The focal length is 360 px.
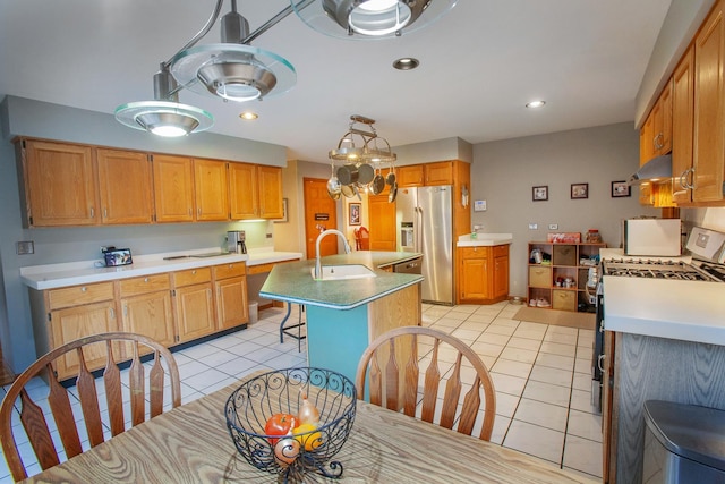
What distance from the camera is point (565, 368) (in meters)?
2.89

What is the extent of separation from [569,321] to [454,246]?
1.61 m

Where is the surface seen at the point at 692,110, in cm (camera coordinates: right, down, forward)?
(150, -60, 161)

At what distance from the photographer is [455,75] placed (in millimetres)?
2600

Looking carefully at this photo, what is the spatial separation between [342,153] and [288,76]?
209cm

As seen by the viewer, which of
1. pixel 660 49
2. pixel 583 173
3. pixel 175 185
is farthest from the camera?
pixel 583 173

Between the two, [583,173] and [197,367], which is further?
[583,173]

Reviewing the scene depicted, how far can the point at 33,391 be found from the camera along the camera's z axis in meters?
2.86

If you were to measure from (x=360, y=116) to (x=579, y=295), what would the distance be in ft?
11.5

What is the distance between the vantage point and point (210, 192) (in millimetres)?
4047

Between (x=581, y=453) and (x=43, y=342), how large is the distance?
3.90m

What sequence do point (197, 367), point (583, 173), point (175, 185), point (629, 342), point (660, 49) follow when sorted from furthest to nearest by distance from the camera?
point (583, 173), point (175, 185), point (197, 367), point (660, 49), point (629, 342)

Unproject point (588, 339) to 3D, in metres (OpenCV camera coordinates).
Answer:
(2.22, 0.96, 3.50)

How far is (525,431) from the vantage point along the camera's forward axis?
2115 mm

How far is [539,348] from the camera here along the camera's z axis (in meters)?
3.31

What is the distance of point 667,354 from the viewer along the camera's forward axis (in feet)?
3.92

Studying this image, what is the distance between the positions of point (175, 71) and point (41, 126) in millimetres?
2783

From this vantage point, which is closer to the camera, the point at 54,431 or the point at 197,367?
the point at 54,431

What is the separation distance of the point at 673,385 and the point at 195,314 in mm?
3740

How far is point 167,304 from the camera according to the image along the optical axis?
11.3 ft

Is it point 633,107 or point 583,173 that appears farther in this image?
point 583,173

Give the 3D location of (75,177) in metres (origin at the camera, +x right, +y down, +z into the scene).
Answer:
(-2.48, -0.56, 3.07)

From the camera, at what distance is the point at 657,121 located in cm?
239
